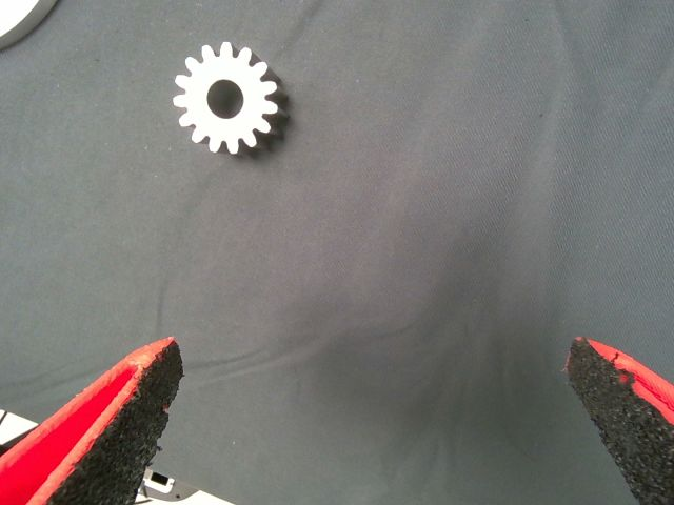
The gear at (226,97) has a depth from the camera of 0.16 metres.
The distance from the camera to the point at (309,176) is 0.19 metres.
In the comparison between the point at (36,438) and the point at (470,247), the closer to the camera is the point at (36,438).
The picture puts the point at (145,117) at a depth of 0.18 metres.
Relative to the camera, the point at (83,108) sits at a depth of 0.18 metres.
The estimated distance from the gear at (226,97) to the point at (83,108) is 0.07 metres.
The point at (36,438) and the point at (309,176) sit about 0.14 metres from each other.
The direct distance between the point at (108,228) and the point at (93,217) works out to 0.01 metres.
